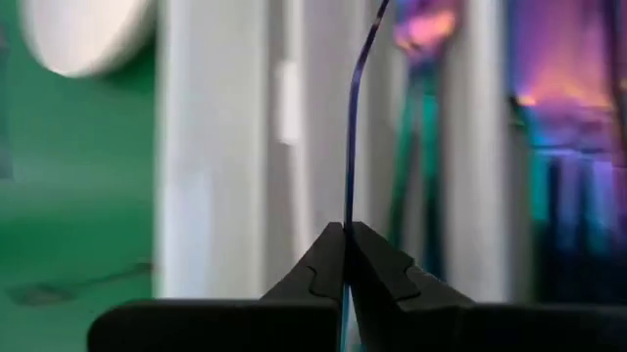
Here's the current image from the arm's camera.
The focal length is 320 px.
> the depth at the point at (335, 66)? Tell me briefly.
15.0 cm, roughly.
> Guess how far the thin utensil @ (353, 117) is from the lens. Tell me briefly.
Close to 14.4 cm.
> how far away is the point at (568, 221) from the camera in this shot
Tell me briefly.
It's 10.0 cm away.
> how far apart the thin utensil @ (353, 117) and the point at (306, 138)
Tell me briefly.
I get 2.6 cm.
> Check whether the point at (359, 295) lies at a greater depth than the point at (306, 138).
No
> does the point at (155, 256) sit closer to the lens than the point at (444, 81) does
No
